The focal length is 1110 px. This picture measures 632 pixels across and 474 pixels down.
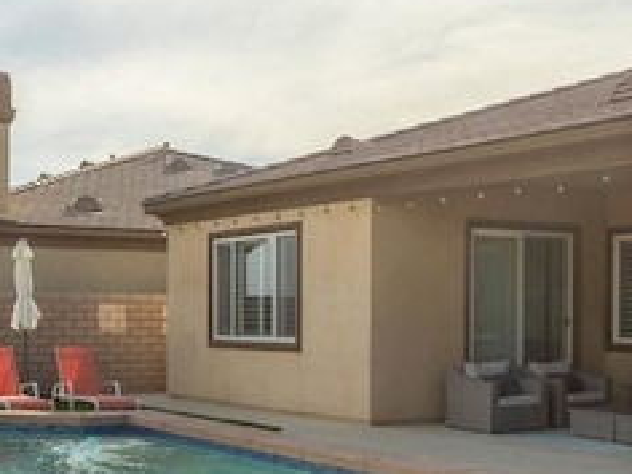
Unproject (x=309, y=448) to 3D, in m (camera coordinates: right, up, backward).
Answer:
(-0.07, -2.17, -11.23)

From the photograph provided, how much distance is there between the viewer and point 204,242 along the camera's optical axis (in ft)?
55.0

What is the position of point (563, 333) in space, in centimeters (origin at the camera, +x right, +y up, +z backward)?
(323, -127, -1455)

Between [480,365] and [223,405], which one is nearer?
[480,365]

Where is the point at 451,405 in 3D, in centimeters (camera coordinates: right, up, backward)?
(163, -203, -1328)

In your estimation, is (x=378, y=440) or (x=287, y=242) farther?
(x=287, y=242)

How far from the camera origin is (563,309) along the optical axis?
574 inches

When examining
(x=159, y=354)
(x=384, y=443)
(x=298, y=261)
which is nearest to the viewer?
(x=384, y=443)

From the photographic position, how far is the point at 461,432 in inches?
500

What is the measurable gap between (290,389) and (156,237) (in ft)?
22.5

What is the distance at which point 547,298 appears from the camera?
14498 millimetres

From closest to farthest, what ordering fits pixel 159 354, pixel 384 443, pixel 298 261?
pixel 384 443
pixel 298 261
pixel 159 354

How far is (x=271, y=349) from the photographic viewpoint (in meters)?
15.2

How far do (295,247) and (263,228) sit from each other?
0.82 m

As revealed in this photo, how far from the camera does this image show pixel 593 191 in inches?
581

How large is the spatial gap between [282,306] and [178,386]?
3329 mm

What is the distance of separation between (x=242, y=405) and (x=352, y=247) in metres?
3.57

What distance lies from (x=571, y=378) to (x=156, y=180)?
12.2 metres

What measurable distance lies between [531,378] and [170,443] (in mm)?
4488

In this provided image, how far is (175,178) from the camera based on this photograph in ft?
77.5

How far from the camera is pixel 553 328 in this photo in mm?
14496

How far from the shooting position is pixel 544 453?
11.0 meters

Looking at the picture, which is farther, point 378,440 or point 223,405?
point 223,405
